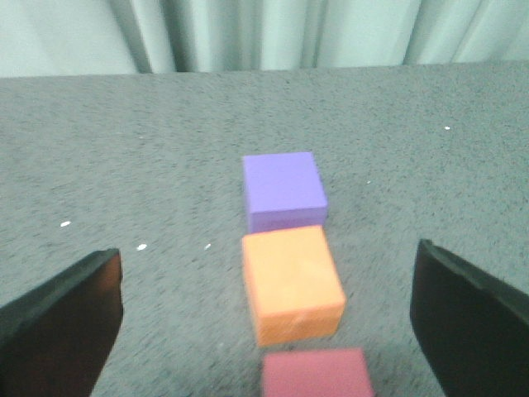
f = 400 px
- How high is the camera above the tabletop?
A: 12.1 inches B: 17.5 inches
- A
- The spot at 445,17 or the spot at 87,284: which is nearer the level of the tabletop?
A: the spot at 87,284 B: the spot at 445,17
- B
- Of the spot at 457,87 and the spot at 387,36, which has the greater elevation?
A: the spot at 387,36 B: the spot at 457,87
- A
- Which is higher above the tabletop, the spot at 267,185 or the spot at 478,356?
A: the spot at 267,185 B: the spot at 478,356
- B
